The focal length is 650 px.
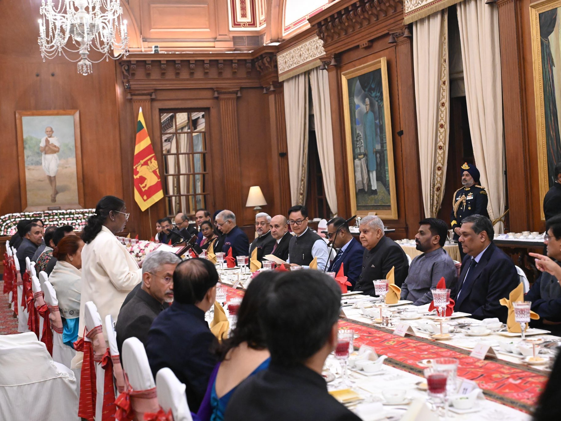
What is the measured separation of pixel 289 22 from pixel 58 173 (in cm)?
533

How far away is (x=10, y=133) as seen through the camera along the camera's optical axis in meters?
12.6

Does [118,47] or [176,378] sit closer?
[176,378]

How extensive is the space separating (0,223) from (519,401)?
39.0ft

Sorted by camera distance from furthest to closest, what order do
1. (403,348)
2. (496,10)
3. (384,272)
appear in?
(496,10) > (384,272) > (403,348)

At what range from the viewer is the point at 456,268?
14.8ft

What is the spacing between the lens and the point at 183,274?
2.71 m

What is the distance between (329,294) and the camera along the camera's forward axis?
153 centimetres

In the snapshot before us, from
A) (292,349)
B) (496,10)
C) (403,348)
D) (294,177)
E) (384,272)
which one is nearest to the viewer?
(292,349)

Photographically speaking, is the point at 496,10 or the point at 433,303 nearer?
the point at 433,303

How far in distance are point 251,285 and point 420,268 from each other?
2613mm

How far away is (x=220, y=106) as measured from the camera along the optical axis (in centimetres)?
1308

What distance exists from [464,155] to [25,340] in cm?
630

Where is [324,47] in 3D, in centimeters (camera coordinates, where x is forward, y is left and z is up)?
(1040, -70, 260)

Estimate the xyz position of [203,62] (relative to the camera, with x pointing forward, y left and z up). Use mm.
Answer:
(12884, 1525, 2938)

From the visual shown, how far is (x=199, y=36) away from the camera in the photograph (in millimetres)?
13136

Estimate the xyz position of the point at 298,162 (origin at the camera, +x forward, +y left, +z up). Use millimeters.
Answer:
(11934, -329, 875)

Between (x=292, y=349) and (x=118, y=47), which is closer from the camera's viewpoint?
(x=292, y=349)

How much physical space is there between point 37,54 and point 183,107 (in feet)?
9.81

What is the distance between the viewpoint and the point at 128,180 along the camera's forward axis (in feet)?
42.5

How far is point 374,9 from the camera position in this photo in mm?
8989

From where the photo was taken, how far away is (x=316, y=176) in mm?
11999

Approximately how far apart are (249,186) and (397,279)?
331 inches
